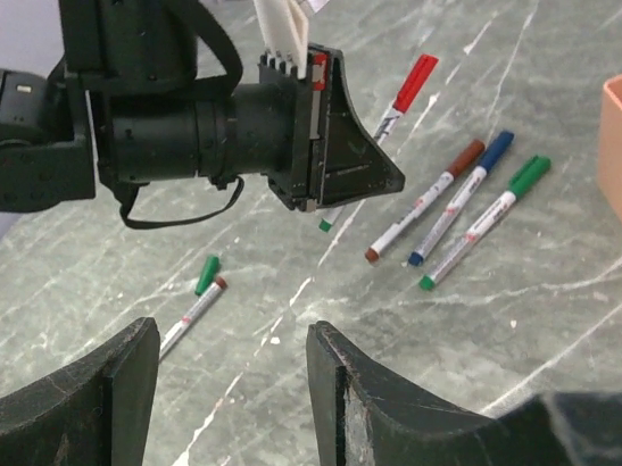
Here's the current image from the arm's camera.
TCP approach distance the green cap at (536, 167): 223 millimetres
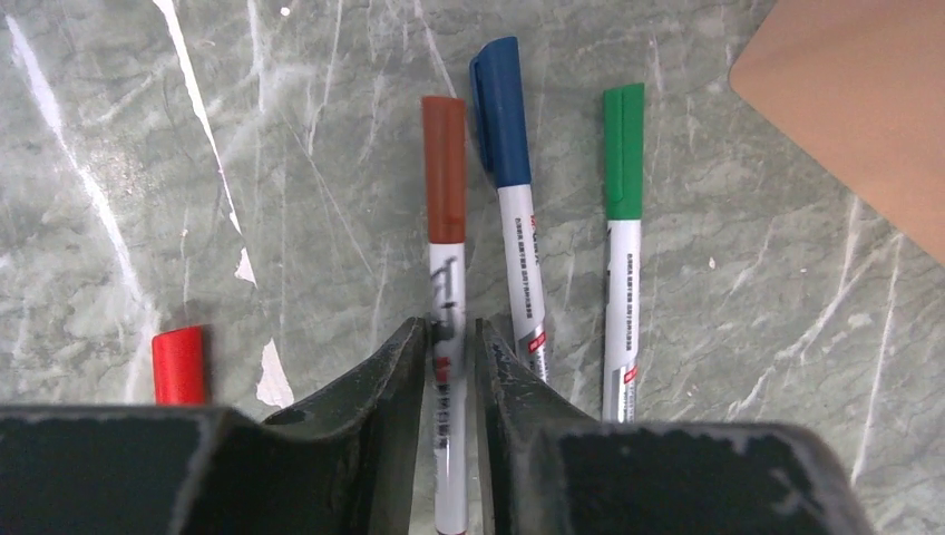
TCP approach distance the brown cap at (444, 110): 38 millimetres
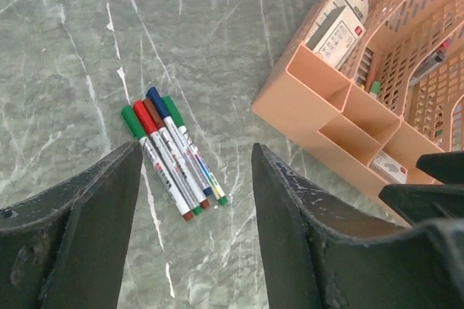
TCP approach distance the green cap at (128, 115): 167 millimetres
